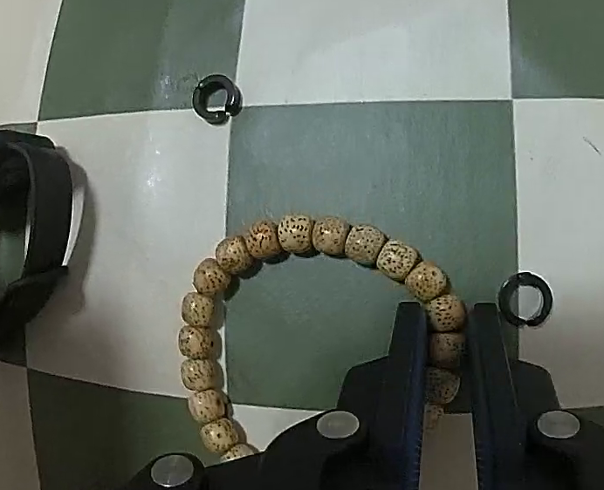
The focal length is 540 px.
Please compare the point at (384, 460) and the point at (347, 181) and say which is nearer to the camera. Format: JSON
Answer: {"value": "point at (384, 460)"}
Please compare the point at (574, 65) and the point at (85, 220) and say which is nearer to the camera. Format: JSON
Answer: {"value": "point at (574, 65)"}
Check: the point at (271, 207) nearer than 20 cm to camera? Format: JSON
Answer: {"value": true}
Could you estimate how far the point at (334, 62) is from the camera in centimeters? Format: JSON
Answer: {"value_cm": 14.0}
How far is the point at (207, 387) from where the picture was taken in centimeters? Format: JSON
Answer: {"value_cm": 14.1}
